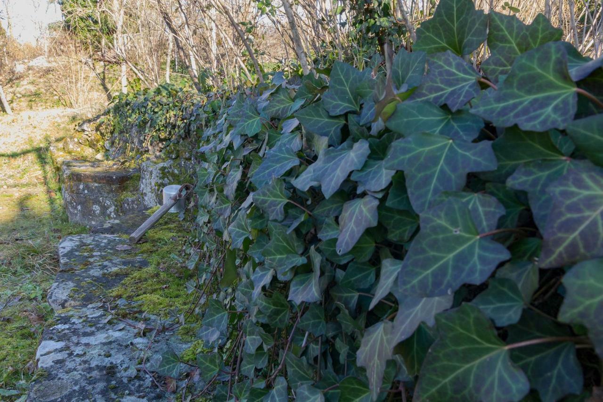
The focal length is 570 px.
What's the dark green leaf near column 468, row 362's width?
60 mm
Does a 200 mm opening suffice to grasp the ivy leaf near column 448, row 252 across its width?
yes
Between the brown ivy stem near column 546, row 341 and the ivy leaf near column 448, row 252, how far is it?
74 mm
